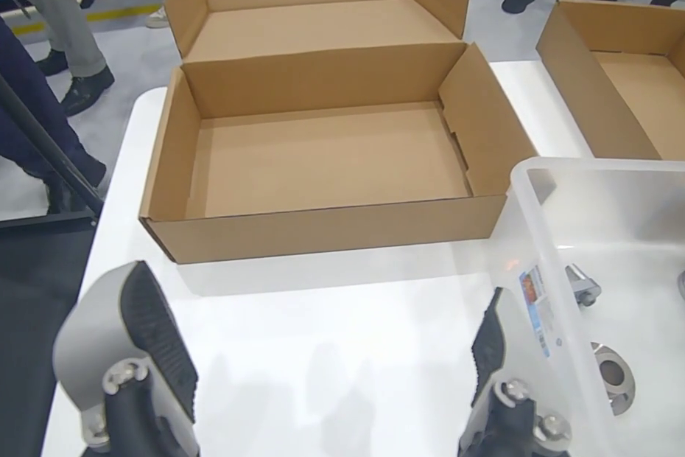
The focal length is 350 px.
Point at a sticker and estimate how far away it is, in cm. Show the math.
Location: (532, 281)
Edge pixels: (528, 271), (550, 344)
Size in pixels = sqrt((550 - 528)**2 + (344 - 271)**2) = 76 px
Actual size ~ 5.1 cm
Distance from the camera = focal length * actual size / size in pixels = 350 * 5.1 / 76 = 23.5 cm
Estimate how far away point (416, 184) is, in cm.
35.6
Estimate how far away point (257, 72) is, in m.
0.37
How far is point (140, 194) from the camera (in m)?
0.36
